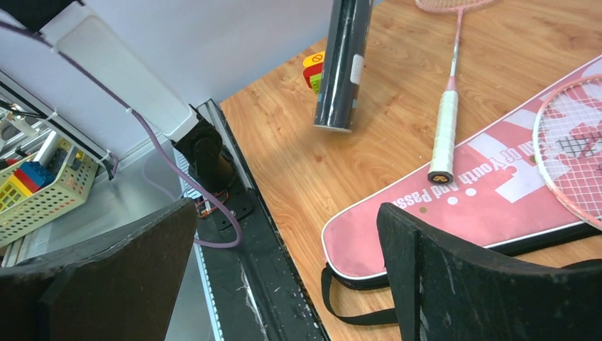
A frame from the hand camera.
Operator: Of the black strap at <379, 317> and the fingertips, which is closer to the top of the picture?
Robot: the fingertips
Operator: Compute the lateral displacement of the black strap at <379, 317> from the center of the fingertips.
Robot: 9.6 cm right
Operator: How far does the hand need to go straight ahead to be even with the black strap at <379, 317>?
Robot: 0.6 cm
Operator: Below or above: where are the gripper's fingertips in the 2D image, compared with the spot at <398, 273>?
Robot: above
